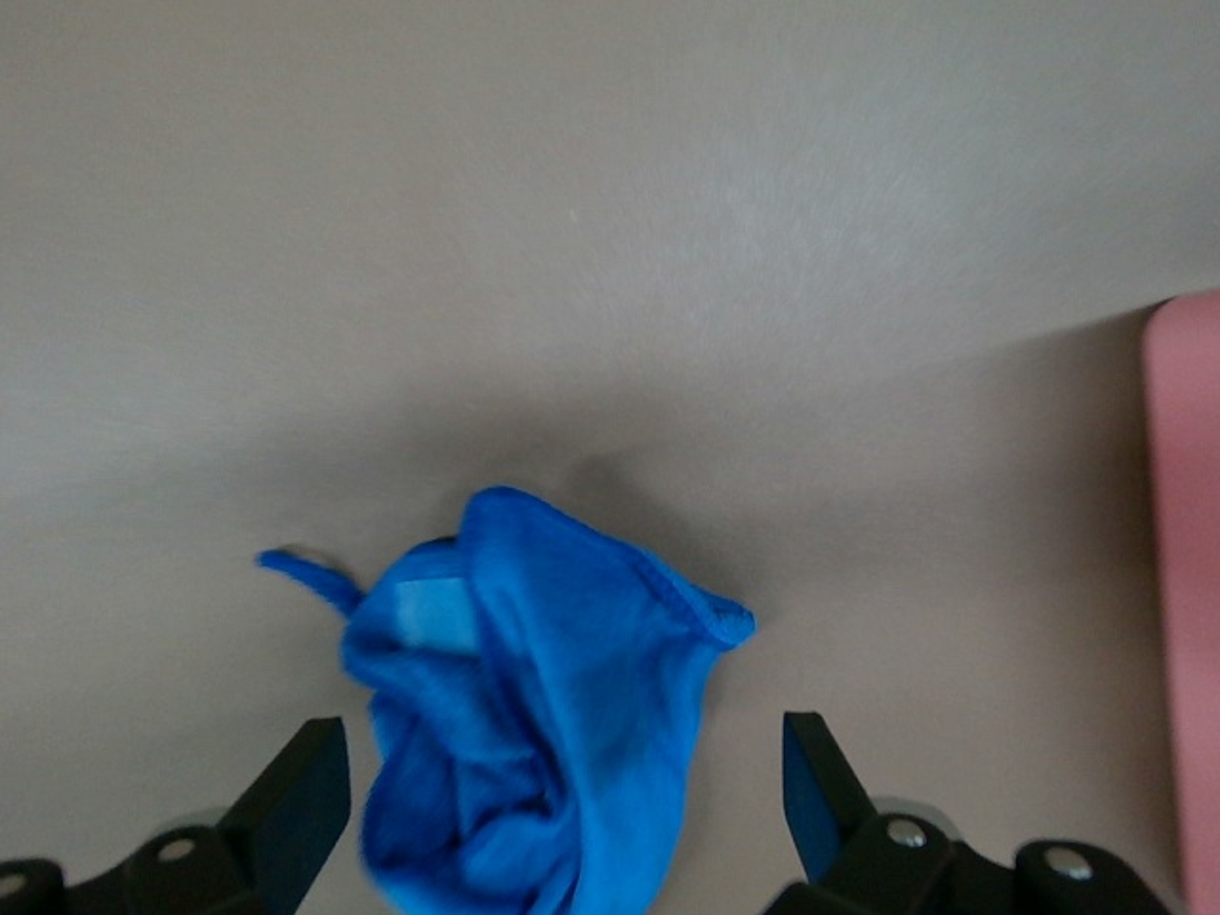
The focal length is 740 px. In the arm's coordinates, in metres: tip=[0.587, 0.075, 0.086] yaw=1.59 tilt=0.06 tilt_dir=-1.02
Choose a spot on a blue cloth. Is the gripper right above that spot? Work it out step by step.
Blue cloth: pixel (536, 656)
Going straight down, the gripper lands at: (583, 647)
Offset right in the picture ≈ -0.013 m
Offset up in the picture ≈ -0.002 m
Picture right, in the arm's axes = (cos(yaw), sin(yaw)) = (cos(1.59), sin(1.59)) = (-0.019, 1.000)
Picture up, in the arm's axes = (-sin(yaw), cos(yaw)) = (-1.000, -0.019)
Move = offset right · picture right + offset up · picture up = -0.013 · (-0.019, 1.000) + (-0.002) · (-1.000, -0.019) = (0.002, -0.013) m
Target = tip + move = (0.587, 0.075) + (0.002, -0.013) = (0.589, 0.062) m
Length of the move = √(0.002² + (-0.013)²) = 0.013 m
Lined up (within 0.02 m)? 0.013 < 0.02, so yes
